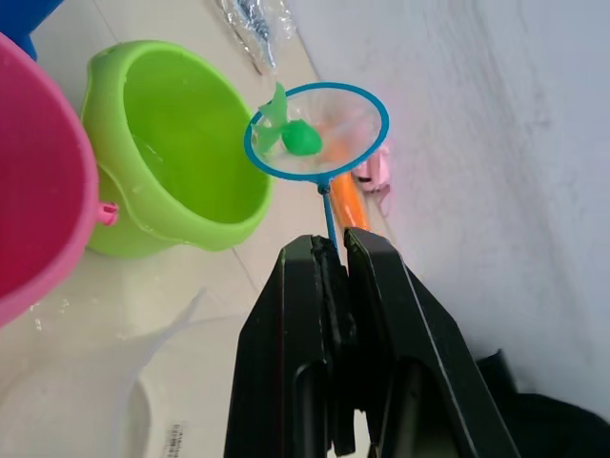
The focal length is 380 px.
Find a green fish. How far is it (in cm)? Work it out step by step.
Location: (300, 135)
Opposite edges: (256, 150), (295, 120)
Size in the image = √((295 - 256)² + (150 - 120)²) = 49 px
True size ≈ 2.6 cm
Distance = focal length × true size / size in the image = 380 × 2.6 / 49 = 20.2 cm
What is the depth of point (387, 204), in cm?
69.2
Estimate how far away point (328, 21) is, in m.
0.583
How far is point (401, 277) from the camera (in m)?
0.067
